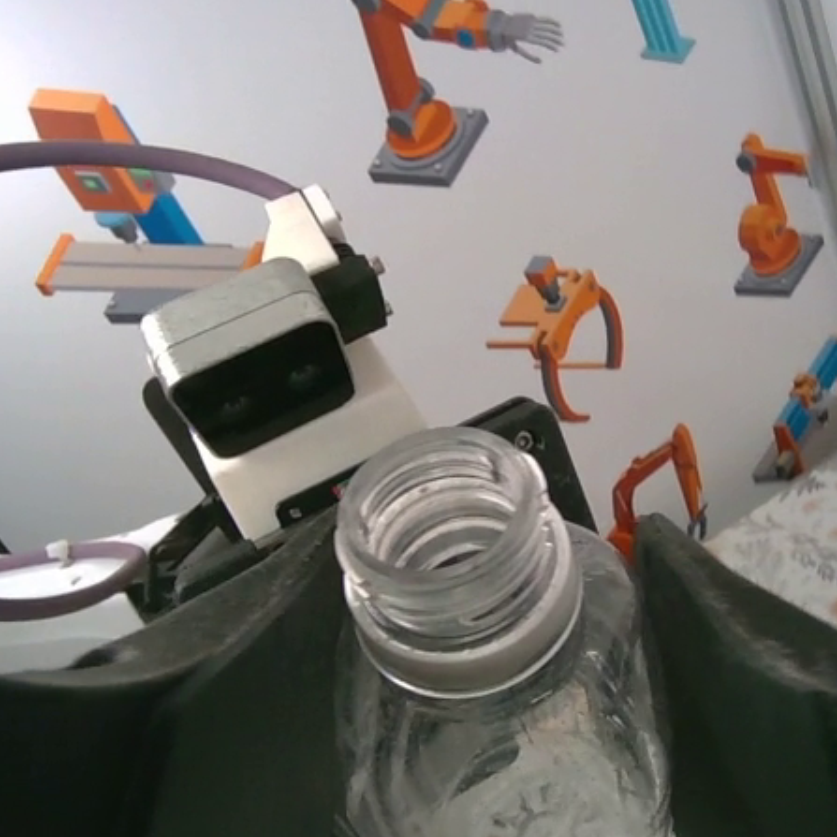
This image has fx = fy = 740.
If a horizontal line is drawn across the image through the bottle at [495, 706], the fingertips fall above it.
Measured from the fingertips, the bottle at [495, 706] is 3 cm away.
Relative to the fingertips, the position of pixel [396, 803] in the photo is lower.
